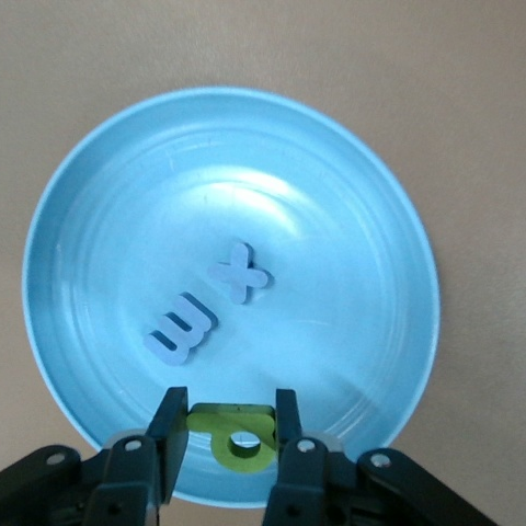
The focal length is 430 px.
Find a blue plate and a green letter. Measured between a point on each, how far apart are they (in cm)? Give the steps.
Blue plate: at (101, 187), depth: about 20.8 cm
Green letter: at (233, 431), depth: about 14.3 cm
Difference in the image plane: about 11.7 cm
Depth difference = 20.8 - 14.3 = 6.5 cm
Distance = sqrt(difference in the image plane^2 + depth difference^2) = sqrt(11.7^2 + 6.5^2) = 13.4 cm
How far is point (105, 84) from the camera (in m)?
0.214
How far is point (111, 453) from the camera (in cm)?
11.4
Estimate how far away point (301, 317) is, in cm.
20.9
